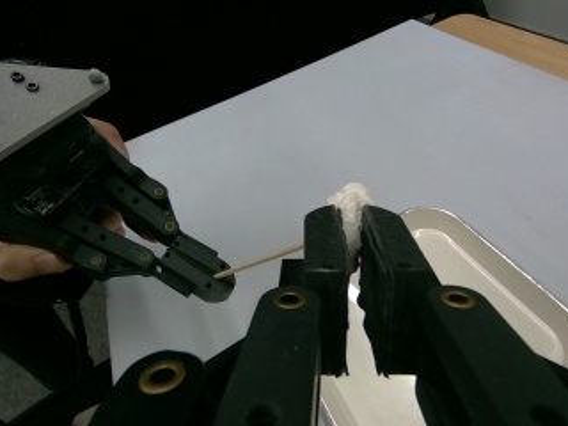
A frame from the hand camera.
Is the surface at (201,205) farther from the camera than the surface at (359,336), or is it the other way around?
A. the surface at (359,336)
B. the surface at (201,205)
B.

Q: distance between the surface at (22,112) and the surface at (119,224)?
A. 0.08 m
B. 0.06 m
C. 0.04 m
A.

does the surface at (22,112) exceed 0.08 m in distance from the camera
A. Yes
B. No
A.

